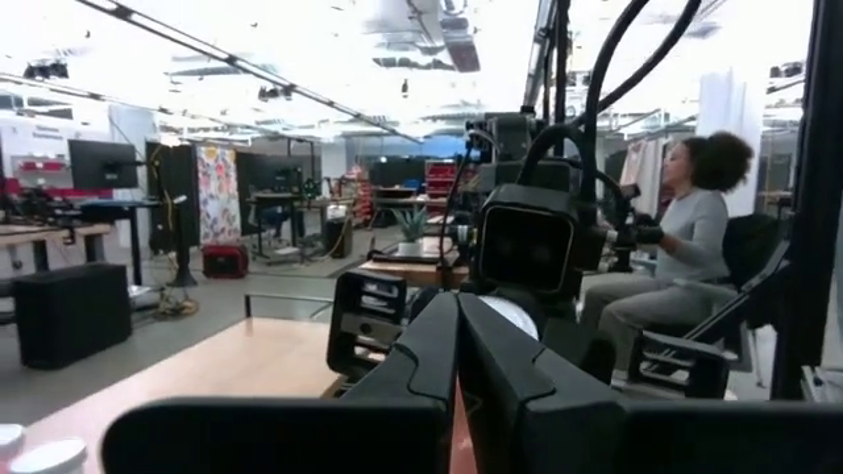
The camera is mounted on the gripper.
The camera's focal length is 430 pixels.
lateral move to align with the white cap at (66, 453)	left by 7.1 in
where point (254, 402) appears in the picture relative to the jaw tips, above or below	below
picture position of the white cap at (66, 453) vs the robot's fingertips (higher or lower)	lower
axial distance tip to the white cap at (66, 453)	2.2 in
